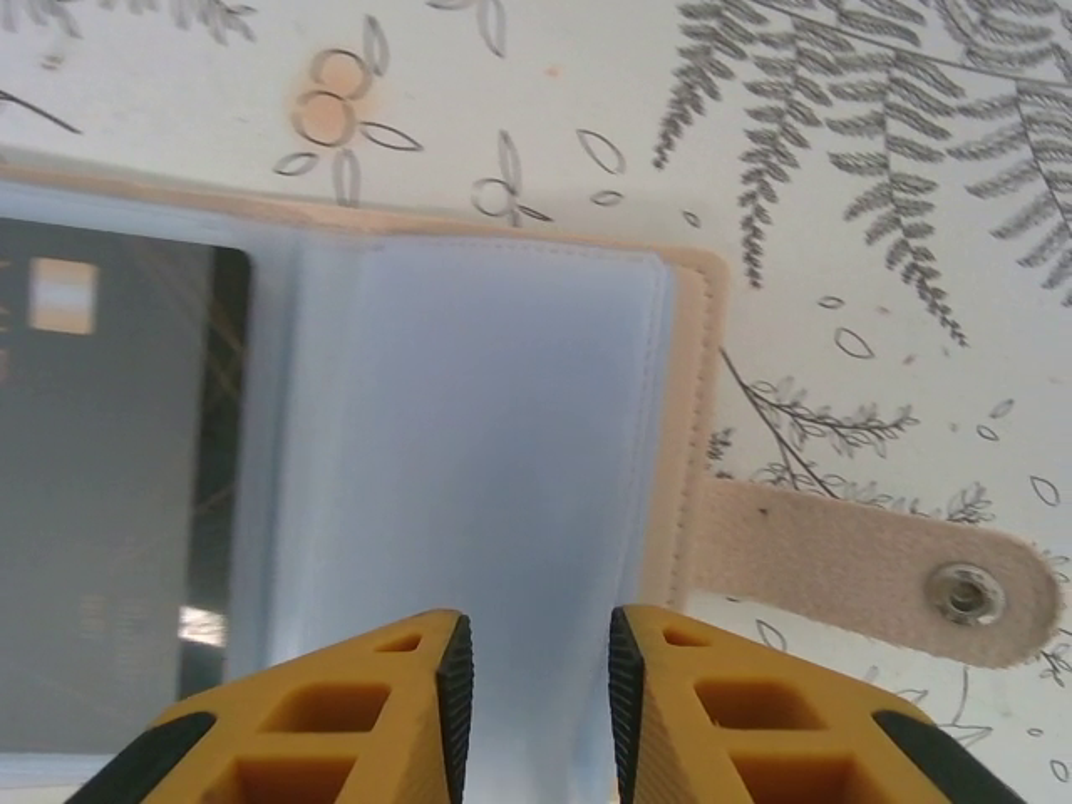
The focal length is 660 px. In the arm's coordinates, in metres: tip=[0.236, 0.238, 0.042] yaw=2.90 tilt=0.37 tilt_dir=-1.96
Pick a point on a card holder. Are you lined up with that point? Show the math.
Card holder: at (471, 436)
Spot straight below the gripper: (534, 588)
Offset right in the picture ≈ -0.010 m
Offset up in the picture ≈ 0.026 m
Picture right, in the arm's axes = (cos(yaw), sin(yaw)) = (cos(2.90), sin(2.90)) = (-0.971, 0.239)
Picture up, in the arm's axes = (-sin(yaw), cos(yaw)) = (-0.239, -0.971)
Move = offset right × picture right + offset up × picture up = -0.010 × (-0.971, 0.239) + 0.026 × (-0.239, -0.971) = (0.003, -0.028) m
Target = tip + move = (0.236, 0.238) + (0.003, -0.028) = (0.239, 0.210) m
Length of the move = √(0.003² + (-0.028)²) = 0.028 m
Lined up (within 0.02 m)? 0.028 ≥ 0.02, so no
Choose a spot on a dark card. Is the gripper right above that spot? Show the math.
Dark card: at (101, 486)
Spot straight below the gripper: (534, 588)
Offset right in the picture ≈ -0.071 m
Offset up in the picture ≈ 0.018 m
Picture right, in the arm's axes = (cos(yaw), sin(yaw)) = (cos(2.90), sin(2.90)) = (-0.971, 0.239)
Picture up, in the arm's axes = (-sin(yaw), cos(yaw)) = (-0.239, -0.971)
Move = offset right × picture right + offset up × picture up = -0.071 × (-0.971, 0.239) + 0.018 × (-0.239, -0.971) = (0.065, -0.034) m
Target = tip + move = (0.236, 0.238) + (0.065, -0.034) = (0.301, 0.204) m
Length of the move = √(0.065² + (-0.034)²) = 0.073 m
Lined up (within 0.02 m)? 0.073 ≥ 0.02, so no
